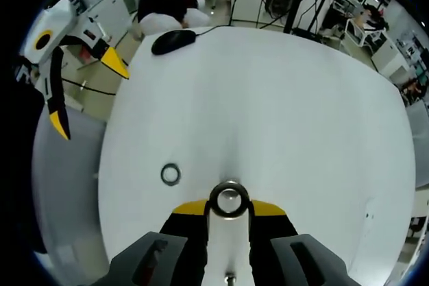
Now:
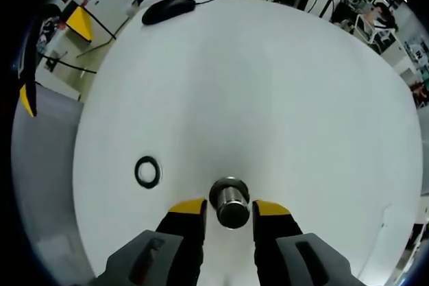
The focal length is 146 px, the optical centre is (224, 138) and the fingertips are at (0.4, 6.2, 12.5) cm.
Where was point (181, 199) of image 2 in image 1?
[188, 200]
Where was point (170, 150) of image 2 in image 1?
[185, 157]
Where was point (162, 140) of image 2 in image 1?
[177, 150]
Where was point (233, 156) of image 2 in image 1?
[235, 162]
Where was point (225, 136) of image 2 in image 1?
[226, 148]
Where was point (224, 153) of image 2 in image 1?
[227, 161]
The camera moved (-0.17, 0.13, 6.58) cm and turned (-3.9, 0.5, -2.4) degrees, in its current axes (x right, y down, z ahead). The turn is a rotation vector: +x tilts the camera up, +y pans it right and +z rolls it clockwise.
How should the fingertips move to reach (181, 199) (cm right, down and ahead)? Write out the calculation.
Same point in image 1: (188, 200)
Lens distortion: too large to triangulate
Depth ≈ 13.4 cm
Right of the camera ≈ -4.4 cm
Down from the camera ≈ 6.3 cm
Offset = (right, down, depth) - fingertips = (-4.4, 6.3, 13.4) - (0.4, 6.2, 12.5) = (-4.8, 0.1, 0.9) cm
If I closed now, would that point be between the fingertips? maybe
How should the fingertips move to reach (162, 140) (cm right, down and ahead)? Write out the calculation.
Same point in image 1: (177, 150)
Lens distortion: too large to triangulate
Depth ≈ 14.6 cm
Right of the camera ≈ -6.7 cm
Down from the camera ≈ 0.2 cm
Offset = (right, down, depth) - fingertips = (-6.7, 0.2, 14.6) - (0.4, 6.2, 12.5) = (-7.1, -6.0, 2.1) cm
If I closed now, would that point be between the fingertips? no
